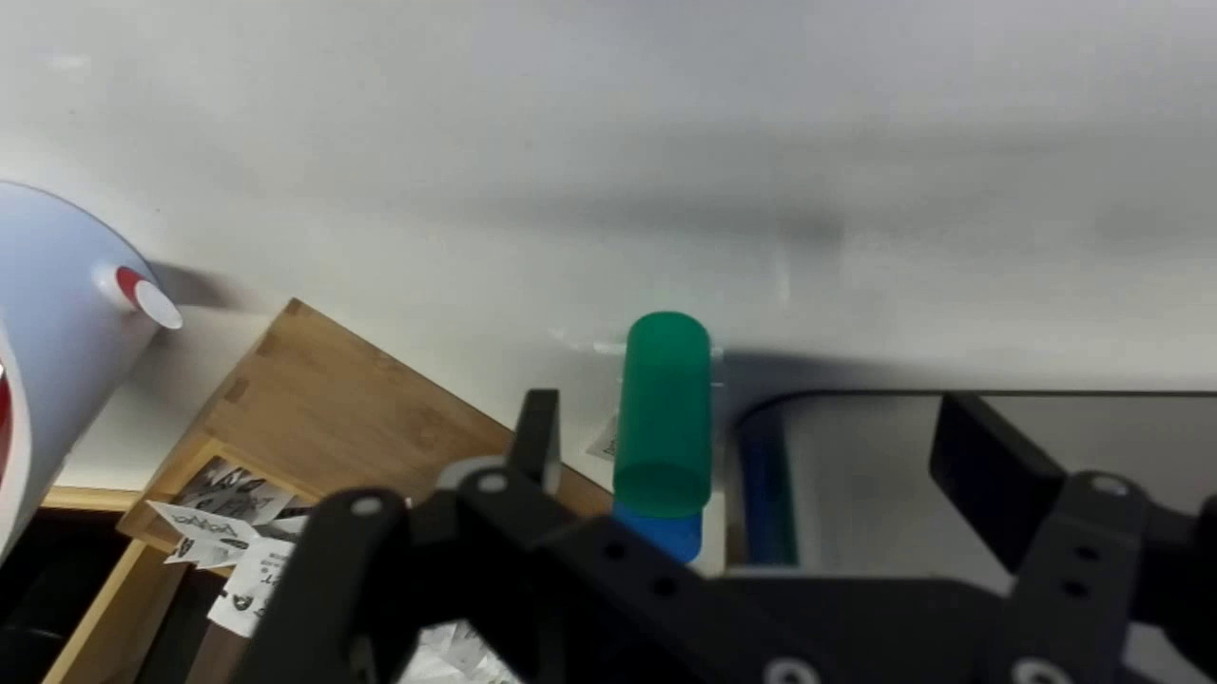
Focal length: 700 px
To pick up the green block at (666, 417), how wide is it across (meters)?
~0.028 meters.

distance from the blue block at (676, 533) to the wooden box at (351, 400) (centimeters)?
~11.9 centimeters.

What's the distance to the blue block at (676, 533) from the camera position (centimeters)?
~22.2 centimeters.

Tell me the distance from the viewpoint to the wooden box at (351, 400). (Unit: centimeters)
~24.0 centimeters.

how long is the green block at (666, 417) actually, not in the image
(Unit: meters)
~0.066 meters.

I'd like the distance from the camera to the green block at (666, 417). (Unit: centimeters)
~21.2 centimeters.

